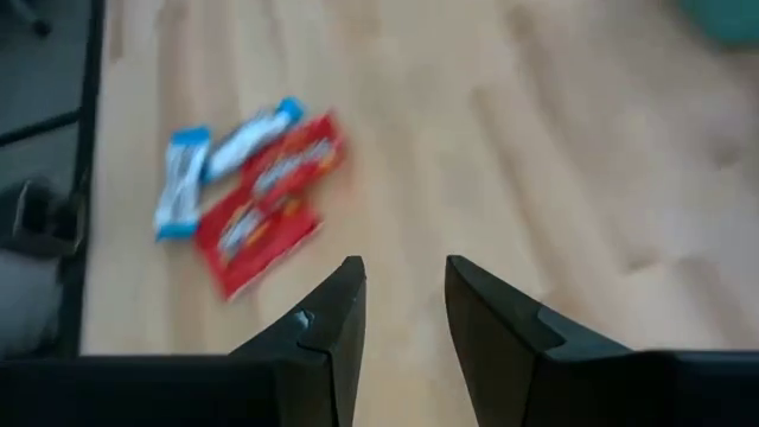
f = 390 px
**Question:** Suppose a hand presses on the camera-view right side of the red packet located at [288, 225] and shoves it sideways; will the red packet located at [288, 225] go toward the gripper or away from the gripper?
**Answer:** away from the gripper

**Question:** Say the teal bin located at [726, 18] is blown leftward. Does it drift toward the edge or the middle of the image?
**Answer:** the middle

